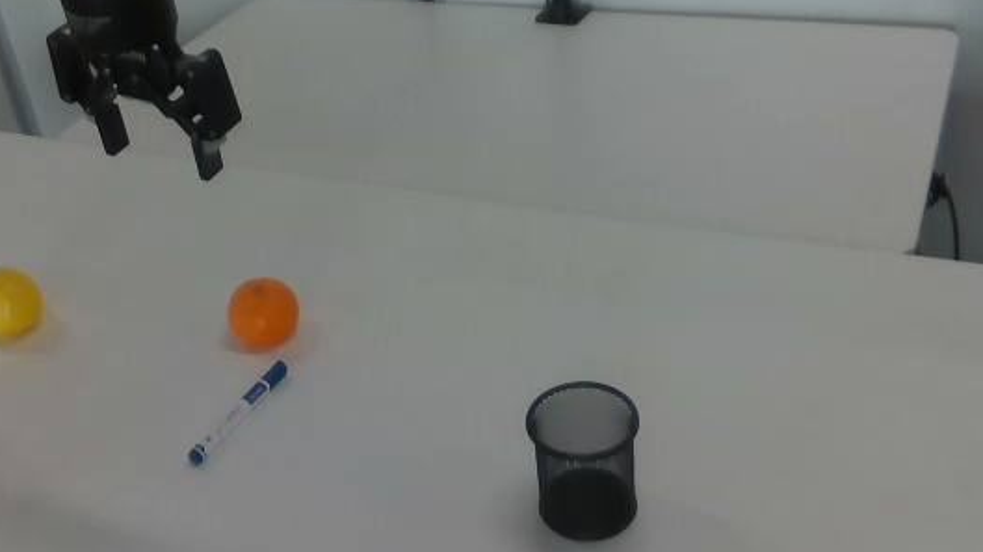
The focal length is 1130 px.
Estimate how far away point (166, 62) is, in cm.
79.3
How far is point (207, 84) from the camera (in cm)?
78.9
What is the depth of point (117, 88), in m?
0.833
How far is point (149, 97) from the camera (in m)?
0.812
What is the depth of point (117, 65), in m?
0.816
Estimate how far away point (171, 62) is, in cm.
79.6
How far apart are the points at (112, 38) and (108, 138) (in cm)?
12.9
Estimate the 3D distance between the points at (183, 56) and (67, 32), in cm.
10.6
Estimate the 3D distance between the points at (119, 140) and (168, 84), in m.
0.106
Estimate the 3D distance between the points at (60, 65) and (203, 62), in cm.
13.5
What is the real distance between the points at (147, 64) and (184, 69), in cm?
3.5
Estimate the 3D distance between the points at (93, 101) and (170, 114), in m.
0.080
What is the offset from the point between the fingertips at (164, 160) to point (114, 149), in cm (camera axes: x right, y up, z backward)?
-4.2, 1.0, -1.1
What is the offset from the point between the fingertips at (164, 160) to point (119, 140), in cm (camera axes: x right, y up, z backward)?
-3.8, 1.7, -1.4
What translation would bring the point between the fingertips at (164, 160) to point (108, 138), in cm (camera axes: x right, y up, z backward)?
-4.4, 1.8, -0.2
